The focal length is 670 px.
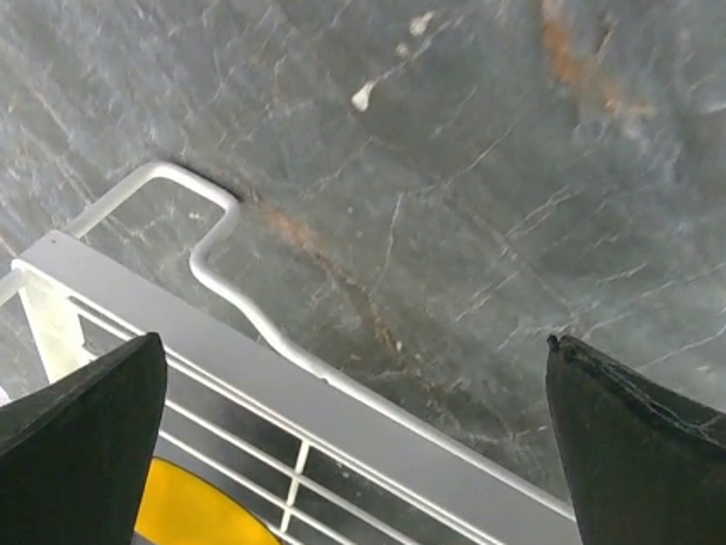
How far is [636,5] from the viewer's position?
0.389 feet

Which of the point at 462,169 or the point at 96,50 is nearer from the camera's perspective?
the point at 462,169

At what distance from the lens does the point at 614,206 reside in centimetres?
14.6

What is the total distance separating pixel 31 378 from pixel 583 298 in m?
0.363

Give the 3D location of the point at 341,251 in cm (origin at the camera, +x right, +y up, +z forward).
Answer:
(-0.6, 0.6, 19.8)

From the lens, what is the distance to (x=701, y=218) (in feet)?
0.452

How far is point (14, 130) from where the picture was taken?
0.784 feet

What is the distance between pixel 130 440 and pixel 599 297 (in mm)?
112

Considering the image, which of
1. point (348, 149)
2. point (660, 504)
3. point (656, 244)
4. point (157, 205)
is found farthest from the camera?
point (157, 205)

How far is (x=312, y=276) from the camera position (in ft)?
0.695

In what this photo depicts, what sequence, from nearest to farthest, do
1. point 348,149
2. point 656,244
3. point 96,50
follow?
1. point 656,244
2. point 348,149
3. point 96,50

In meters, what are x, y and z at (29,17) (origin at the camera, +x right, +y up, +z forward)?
(-0.099, 0.075, 0.197)

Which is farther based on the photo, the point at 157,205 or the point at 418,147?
the point at 157,205

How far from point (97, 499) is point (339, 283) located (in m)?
0.109

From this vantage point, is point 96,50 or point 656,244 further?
point 96,50

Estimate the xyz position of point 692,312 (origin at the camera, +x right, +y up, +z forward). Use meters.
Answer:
(0.076, -0.009, 0.153)

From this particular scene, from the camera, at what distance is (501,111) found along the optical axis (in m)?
0.144

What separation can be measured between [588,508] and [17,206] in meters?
0.250

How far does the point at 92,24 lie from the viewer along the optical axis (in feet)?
0.611

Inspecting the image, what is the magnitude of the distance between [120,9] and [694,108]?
143 millimetres

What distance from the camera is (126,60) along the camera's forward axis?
0.620 ft

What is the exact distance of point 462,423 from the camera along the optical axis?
0.224 metres

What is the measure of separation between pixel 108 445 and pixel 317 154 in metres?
0.093
